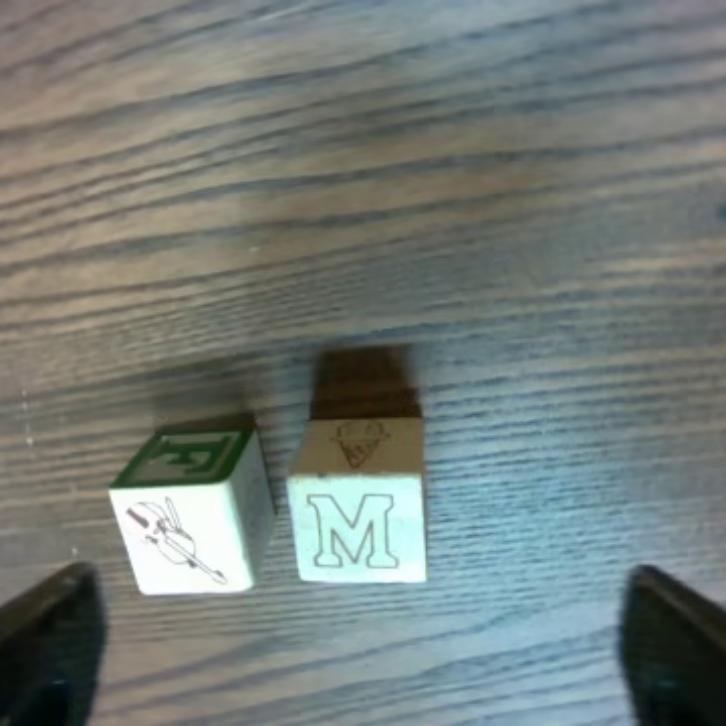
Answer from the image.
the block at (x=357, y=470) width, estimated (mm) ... 29
